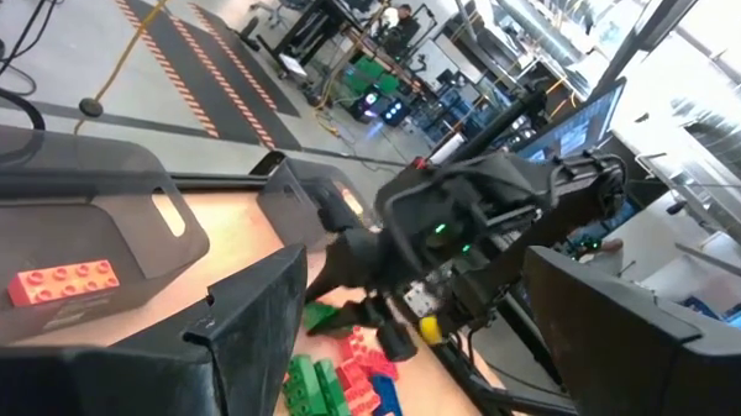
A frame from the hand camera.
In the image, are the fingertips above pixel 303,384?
yes
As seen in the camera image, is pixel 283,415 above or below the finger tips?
below
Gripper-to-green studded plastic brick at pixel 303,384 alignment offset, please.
left by 8.6 cm and down by 26.6 cm
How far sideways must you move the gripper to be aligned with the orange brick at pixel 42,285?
left by 26.2 cm
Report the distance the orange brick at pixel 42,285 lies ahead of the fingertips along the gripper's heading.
16.0 cm
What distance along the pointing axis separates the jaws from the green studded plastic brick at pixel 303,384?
22.4 cm
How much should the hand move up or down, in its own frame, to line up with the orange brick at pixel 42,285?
down by 10.9 cm
